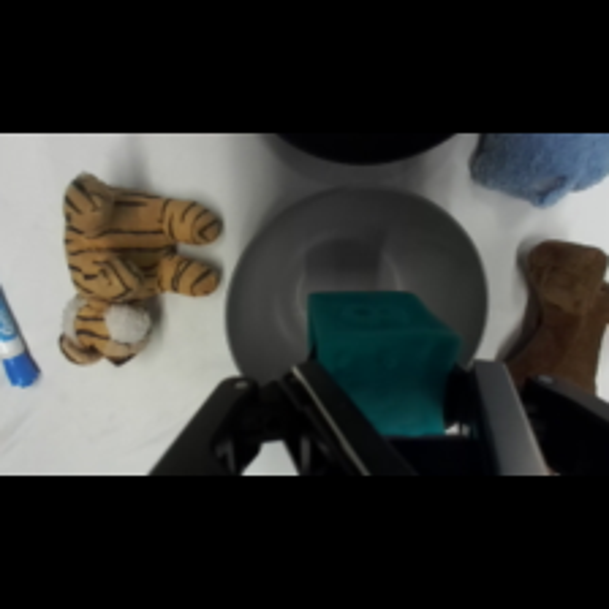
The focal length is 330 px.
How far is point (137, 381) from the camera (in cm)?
29.2
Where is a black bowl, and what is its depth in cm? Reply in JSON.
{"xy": [354, 148], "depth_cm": 20.6}
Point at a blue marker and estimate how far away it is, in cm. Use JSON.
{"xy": [20, 368], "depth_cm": 27.4}
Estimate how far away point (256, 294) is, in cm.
24.2
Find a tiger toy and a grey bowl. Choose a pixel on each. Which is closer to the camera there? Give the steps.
Tiger toy: pixel (120, 246), depth ~ 21.4 cm
Grey bowl: pixel (338, 240), depth ~ 25.6 cm
Compare the depths: 21.4 < 25.6
Closer: tiger toy
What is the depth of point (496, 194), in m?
0.257
